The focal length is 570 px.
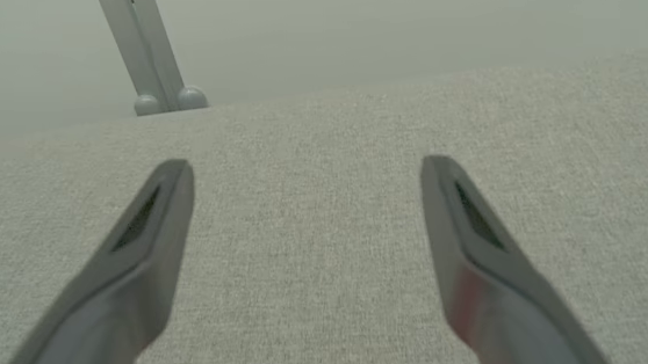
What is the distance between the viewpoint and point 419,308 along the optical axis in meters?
0.261

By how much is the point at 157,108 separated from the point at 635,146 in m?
0.664

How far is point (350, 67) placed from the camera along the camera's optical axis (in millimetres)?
798

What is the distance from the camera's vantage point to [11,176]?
423 mm

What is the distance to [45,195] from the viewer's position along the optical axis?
38.8cm

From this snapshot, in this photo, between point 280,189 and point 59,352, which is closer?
point 59,352

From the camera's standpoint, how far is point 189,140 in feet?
1.395

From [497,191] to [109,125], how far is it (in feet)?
1.064

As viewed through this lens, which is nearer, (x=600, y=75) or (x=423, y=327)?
(x=423, y=327)

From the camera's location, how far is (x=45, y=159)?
0.440 m

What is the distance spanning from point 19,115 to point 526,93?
2.499 ft

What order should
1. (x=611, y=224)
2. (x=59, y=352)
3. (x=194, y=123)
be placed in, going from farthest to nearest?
1. (x=194, y=123)
2. (x=611, y=224)
3. (x=59, y=352)

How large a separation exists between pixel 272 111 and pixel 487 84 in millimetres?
163

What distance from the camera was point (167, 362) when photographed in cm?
25.9

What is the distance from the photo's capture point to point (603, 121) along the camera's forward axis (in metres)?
0.361

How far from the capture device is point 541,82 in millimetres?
415

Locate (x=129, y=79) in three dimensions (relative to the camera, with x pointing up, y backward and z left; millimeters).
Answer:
(151, -817, 285)

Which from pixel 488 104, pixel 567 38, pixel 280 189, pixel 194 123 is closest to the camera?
pixel 280 189

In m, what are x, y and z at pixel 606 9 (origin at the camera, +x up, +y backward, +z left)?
(0.223, -0.744, -0.366)

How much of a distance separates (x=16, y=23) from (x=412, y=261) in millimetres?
726

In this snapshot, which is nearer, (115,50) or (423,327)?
(423,327)

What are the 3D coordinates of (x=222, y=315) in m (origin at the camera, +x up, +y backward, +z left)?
(-0.063, -0.275, 0.048)

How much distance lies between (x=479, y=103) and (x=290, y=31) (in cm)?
42.5
